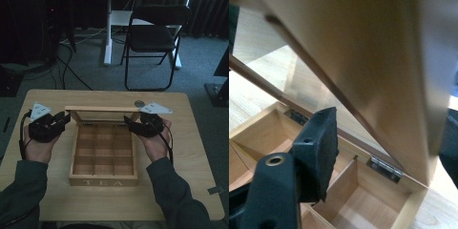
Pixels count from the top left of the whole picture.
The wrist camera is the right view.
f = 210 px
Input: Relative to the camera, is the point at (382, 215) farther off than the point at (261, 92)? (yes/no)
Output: No
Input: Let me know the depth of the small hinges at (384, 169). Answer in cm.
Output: From the viewpoint of this photo, the small hinges at (384, 169) is 21.3 centimeters away.
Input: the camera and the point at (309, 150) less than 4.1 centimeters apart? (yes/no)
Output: No
